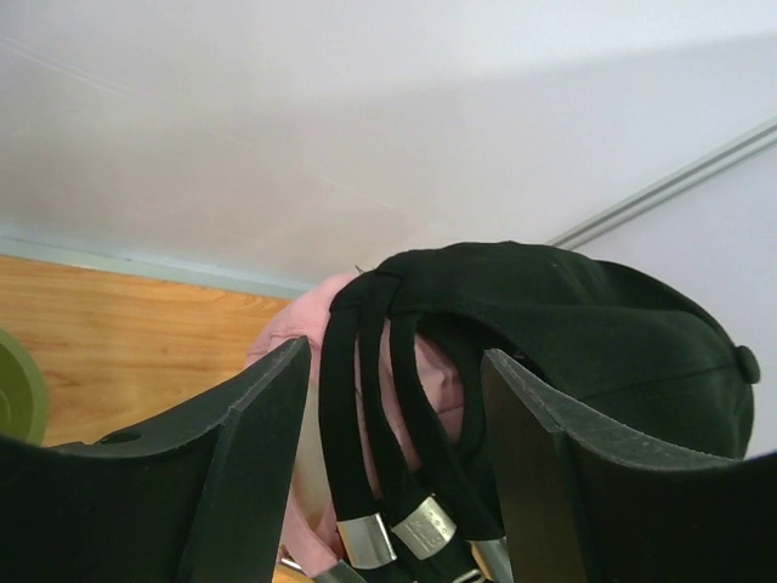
Q1. What lateral offset separates the pink cap seen at column 313, row 547 from the gripper's fingertips?
A1. Measured sideways from the fingers, the position of the pink cap seen at column 313, row 547 is 3.1 centimetres left.

Q2. Tell me the distance from the camera to the pink cap seen at column 313, row 547.
A2. The pink cap seen at column 313, row 547 lies at roughly 18.8 centimetres from the camera.

